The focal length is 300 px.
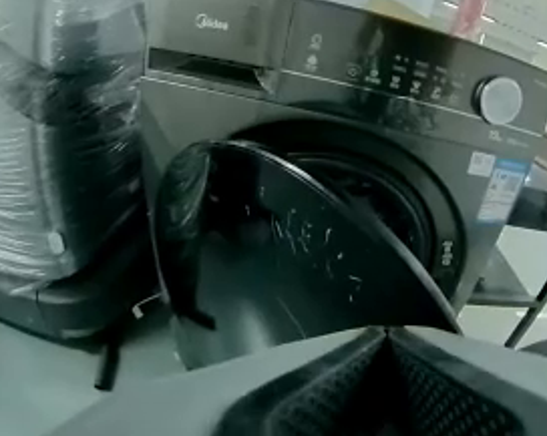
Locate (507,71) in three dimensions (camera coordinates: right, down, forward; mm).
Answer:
(291, -191, 282)

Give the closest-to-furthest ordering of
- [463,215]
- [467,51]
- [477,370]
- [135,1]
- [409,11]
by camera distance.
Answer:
[477,370] → [467,51] → [463,215] → [135,1] → [409,11]

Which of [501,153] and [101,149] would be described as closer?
[501,153]

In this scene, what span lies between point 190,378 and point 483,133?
41.5cm

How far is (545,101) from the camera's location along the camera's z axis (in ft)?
0.945

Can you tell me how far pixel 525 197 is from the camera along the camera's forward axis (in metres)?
0.715

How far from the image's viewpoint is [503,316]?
1315mm

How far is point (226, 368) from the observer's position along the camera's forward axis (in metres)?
0.095

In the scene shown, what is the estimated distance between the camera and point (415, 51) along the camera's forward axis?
0.302 metres

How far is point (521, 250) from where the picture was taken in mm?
1861

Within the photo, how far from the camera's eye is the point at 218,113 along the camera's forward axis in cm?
40.8

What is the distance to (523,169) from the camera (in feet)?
1.121

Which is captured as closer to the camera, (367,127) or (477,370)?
(477,370)

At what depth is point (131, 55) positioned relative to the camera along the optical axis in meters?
0.734

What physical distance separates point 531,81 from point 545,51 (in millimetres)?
6444

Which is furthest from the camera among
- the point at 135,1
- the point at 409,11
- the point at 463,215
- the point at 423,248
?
the point at 409,11

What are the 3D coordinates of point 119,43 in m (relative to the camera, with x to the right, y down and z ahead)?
(-0.389, -0.391, 0.669)

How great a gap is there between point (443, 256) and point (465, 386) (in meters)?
0.450

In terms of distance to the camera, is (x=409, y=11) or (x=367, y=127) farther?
(x=409, y=11)

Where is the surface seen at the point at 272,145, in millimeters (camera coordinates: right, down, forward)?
(-4, -97, 413)

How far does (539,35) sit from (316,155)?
6.170 m

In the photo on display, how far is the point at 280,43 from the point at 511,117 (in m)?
0.317

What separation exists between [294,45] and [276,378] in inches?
14.06
